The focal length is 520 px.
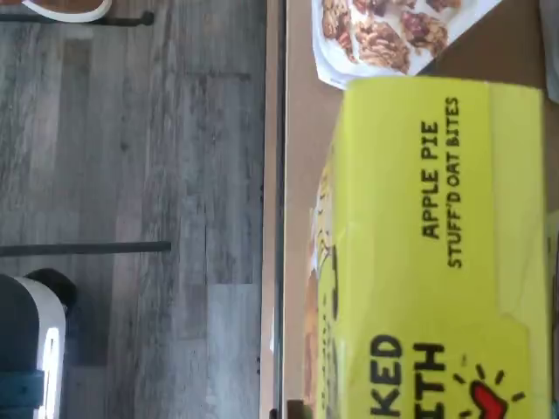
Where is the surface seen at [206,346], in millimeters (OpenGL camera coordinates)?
(-145, -229, -952)

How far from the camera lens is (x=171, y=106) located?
104.1cm

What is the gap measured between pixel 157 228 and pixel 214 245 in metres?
0.111

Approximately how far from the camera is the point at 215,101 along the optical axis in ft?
3.443

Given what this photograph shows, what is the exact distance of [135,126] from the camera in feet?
3.374

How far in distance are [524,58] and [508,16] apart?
28 millimetres

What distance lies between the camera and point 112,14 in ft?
3.525

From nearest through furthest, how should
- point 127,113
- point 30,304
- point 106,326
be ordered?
1. point 30,304
2. point 106,326
3. point 127,113

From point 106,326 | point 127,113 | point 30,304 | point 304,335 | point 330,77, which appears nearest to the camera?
point 304,335

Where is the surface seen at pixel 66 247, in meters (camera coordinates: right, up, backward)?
(-0.405, -0.052, -0.973)

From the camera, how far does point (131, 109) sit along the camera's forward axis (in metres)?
1.035

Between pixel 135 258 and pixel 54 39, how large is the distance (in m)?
0.475

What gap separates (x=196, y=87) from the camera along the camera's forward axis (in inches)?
41.44

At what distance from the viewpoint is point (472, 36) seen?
302 mm

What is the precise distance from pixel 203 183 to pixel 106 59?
0.319 meters

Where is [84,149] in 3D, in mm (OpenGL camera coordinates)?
(-388, 132, -1012)

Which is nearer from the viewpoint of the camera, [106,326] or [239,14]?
[106,326]

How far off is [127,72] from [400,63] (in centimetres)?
91.7

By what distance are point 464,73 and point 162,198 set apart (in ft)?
2.563

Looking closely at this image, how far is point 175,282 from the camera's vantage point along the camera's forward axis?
97.1 centimetres

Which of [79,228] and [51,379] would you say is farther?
[79,228]

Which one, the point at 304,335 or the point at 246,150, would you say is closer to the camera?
the point at 304,335

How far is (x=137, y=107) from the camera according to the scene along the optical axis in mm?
1036
